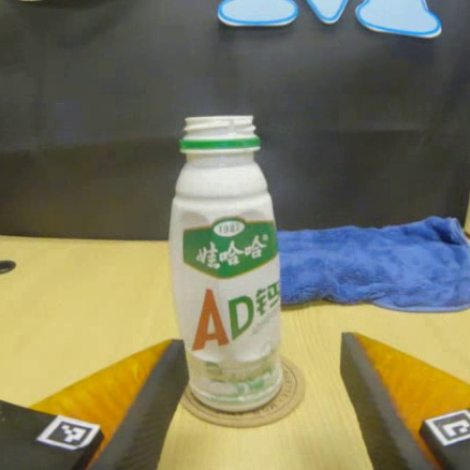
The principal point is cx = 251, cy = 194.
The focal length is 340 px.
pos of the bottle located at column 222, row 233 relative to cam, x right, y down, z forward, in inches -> -0.6, 0.8, 6.3
